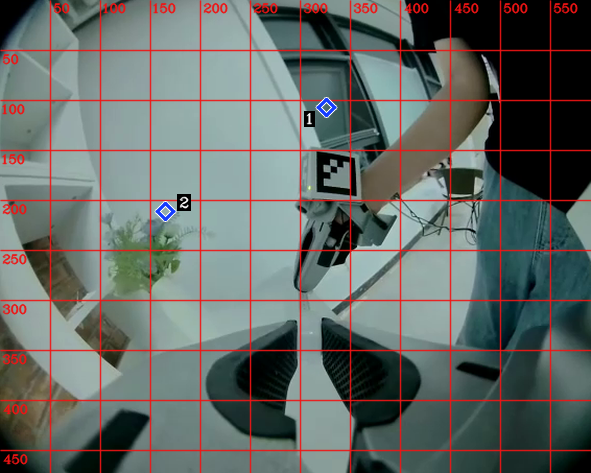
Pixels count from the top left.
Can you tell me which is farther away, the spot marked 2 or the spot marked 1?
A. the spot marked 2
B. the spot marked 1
B. the spot marked 1
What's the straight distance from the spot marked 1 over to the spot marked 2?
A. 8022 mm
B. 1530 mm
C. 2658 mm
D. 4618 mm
B. 1530 mm
